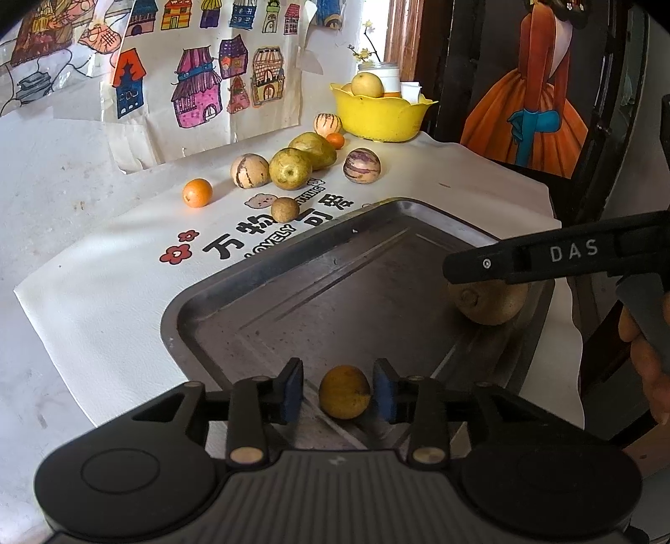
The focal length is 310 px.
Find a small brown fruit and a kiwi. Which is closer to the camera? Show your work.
Small brown fruit: at (285, 209), depth ≈ 29.7 cm
Kiwi: at (488, 304), depth ≈ 19.6 cm
Compare the depths: 19.6 < 29.7
Answer: kiwi
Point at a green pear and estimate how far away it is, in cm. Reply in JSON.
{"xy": [290, 168], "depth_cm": 33.2}
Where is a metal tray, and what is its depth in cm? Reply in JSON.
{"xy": [268, 293], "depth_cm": 22.5}
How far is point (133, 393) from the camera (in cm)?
15.7
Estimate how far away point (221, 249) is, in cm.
27.0
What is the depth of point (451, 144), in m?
0.608
